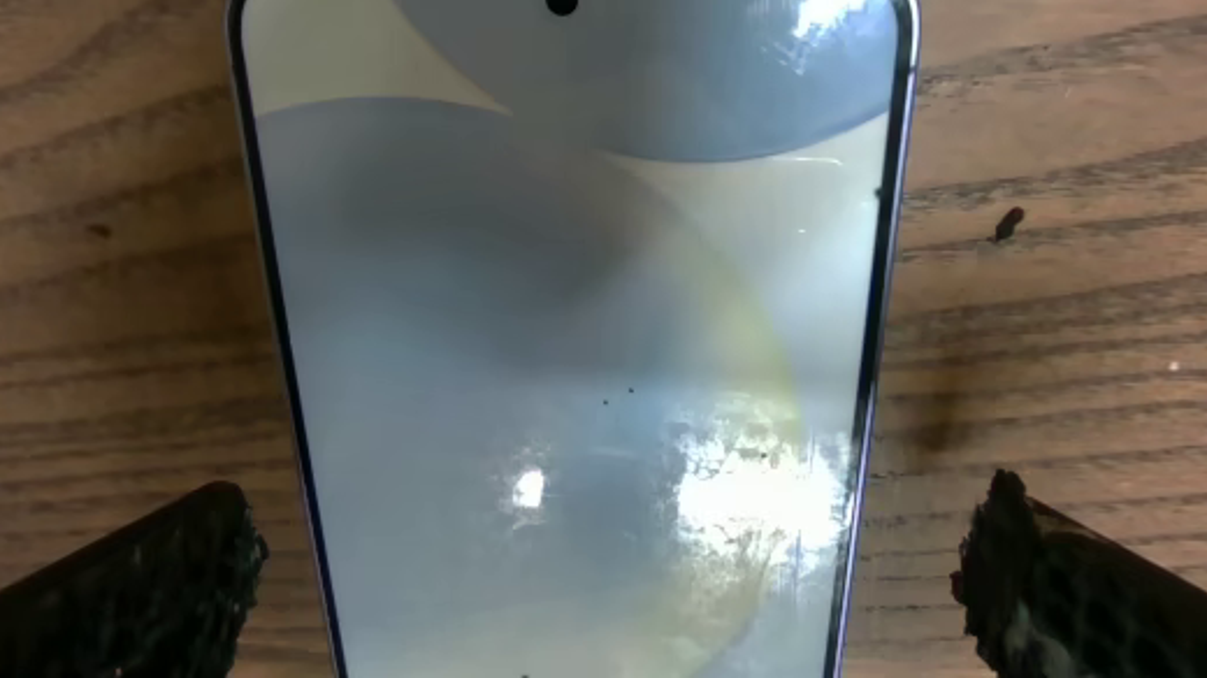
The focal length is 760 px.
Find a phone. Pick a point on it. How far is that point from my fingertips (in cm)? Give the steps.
Where the fingertips would meet: at (619, 528), depth ≈ 9.5 cm
Phone: at (574, 133), depth ≈ 8.5 cm
Ahead = object depth − fingertip depth = 8.5 − 9.5 = -1.0 cm
Right of the fingertips ≈ -0.5 cm
Down from the fingertips ≈ -4.8 cm
Total distance = √(ahead² + right² + down²) = √((-1.0)² + (-0.5)² + (-4.8)²) = 4.9 cm
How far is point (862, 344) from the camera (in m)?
0.092
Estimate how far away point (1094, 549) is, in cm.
7.7
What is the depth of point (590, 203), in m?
0.087
